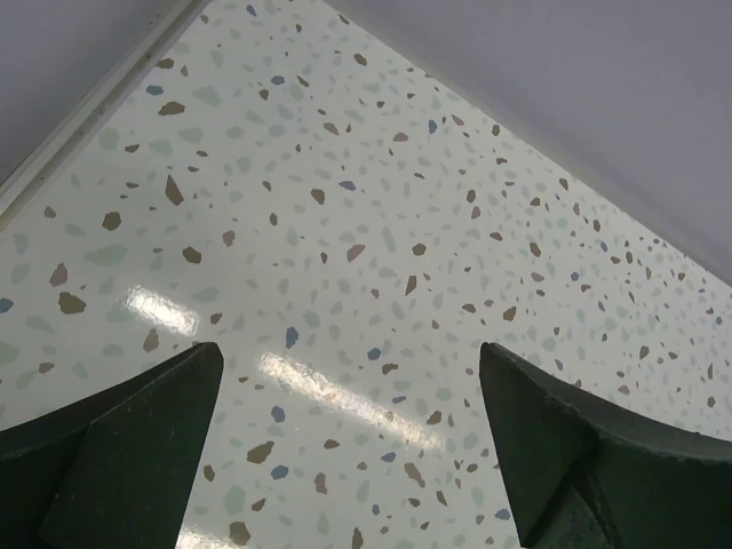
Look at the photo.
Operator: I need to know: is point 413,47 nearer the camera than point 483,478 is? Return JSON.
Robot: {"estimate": false}
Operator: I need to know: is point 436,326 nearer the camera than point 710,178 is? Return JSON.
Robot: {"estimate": true}
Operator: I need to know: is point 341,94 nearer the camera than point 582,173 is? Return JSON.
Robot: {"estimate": true}
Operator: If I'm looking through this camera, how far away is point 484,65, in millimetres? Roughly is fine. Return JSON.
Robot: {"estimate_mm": 594}
